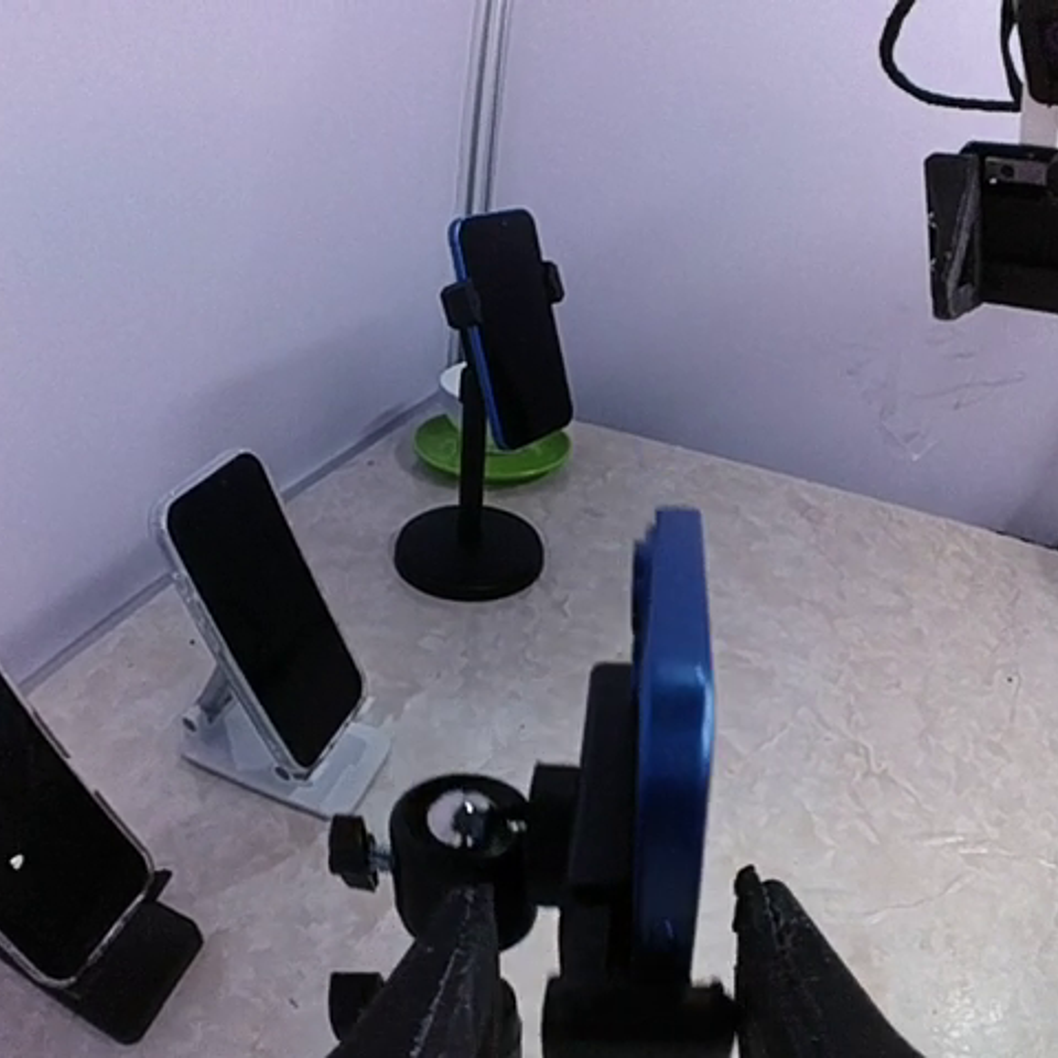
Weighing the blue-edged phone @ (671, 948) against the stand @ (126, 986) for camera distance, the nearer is the blue-edged phone.
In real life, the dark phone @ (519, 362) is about 14 cm long.
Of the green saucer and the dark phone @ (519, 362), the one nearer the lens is the dark phone.
